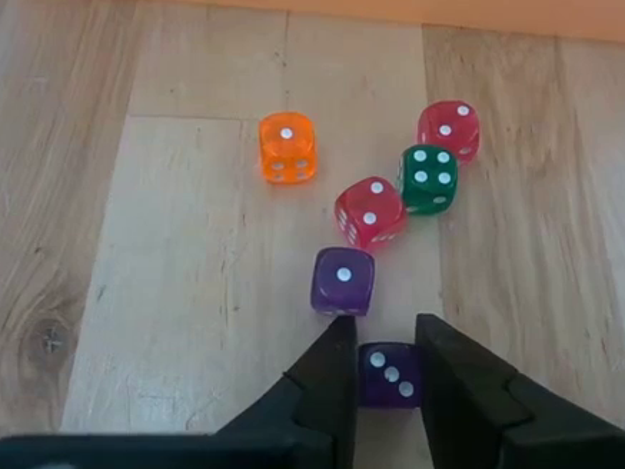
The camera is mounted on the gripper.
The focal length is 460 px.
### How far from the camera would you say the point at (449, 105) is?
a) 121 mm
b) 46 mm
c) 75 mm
a) 121 mm

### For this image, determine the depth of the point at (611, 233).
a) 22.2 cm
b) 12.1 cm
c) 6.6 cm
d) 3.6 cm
b) 12.1 cm

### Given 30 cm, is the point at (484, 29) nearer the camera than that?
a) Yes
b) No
a) Yes

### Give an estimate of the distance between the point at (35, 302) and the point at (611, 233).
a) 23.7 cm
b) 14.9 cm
b) 14.9 cm

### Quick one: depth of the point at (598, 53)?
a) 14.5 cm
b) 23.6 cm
a) 14.5 cm

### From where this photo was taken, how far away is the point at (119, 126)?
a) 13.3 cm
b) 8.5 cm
a) 13.3 cm

